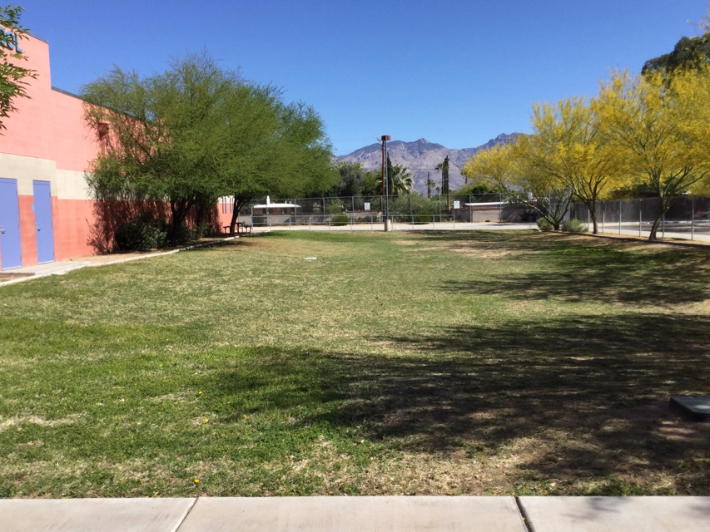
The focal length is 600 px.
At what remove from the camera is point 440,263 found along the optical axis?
2482 cm

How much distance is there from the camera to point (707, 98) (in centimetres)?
2231

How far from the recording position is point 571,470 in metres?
4.49

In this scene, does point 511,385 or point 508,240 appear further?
point 508,240

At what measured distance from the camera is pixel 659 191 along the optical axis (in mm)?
27304

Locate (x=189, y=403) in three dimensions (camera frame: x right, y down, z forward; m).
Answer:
(-1.73, 1.44, 6.20)

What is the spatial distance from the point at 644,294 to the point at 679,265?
6.15 meters

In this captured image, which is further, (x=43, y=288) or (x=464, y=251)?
(x=464, y=251)

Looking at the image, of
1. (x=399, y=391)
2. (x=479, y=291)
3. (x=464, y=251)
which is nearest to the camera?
(x=399, y=391)

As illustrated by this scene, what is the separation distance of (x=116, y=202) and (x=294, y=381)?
19.7m

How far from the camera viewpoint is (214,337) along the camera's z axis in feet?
32.5

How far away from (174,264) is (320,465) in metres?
16.4

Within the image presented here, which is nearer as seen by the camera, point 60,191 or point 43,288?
point 43,288

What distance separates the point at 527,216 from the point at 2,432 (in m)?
68.1

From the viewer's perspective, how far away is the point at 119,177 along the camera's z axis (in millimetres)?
23065

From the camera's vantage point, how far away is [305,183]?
36.4 metres

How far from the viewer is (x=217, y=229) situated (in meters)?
40.7

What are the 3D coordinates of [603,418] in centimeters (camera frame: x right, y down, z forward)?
(231, 142, 561)

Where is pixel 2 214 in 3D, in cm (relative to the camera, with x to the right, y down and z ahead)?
(-943, -137, 1572)

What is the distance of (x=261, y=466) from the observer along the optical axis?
15.2 feet

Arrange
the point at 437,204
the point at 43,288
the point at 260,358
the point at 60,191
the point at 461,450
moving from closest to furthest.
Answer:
the point at 461,450, the point at 260,358, the point at 43,288, the point at 60,191, the point at 437,204

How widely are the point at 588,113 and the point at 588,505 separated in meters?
34.6

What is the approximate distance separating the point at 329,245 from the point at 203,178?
42.1ft
